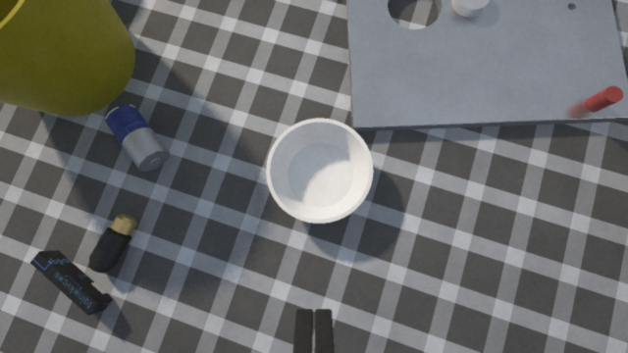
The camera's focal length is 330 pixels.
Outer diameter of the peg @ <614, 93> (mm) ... 12
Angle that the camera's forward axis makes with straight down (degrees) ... 10
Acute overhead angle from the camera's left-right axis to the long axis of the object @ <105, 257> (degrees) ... 63
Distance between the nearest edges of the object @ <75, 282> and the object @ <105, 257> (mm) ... 12
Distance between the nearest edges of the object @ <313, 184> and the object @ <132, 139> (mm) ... 85
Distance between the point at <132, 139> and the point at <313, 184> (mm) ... 144
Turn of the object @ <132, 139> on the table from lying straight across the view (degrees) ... 51
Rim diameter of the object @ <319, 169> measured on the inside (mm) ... 73
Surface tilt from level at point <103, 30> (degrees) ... 83
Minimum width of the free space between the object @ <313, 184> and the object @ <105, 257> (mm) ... 112
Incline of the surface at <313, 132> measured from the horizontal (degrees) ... 65
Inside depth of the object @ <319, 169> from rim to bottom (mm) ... 23
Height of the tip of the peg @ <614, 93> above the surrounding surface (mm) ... 20
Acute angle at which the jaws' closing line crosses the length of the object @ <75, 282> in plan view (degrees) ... 36
